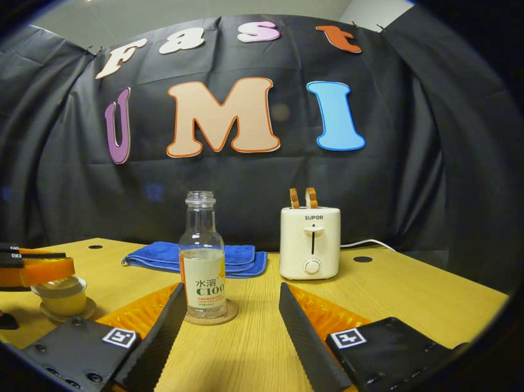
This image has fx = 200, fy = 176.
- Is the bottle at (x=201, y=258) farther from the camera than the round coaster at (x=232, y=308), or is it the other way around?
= round coaster
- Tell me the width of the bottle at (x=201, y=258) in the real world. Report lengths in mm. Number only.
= 55
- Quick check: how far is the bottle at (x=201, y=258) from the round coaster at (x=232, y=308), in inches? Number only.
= 4.6
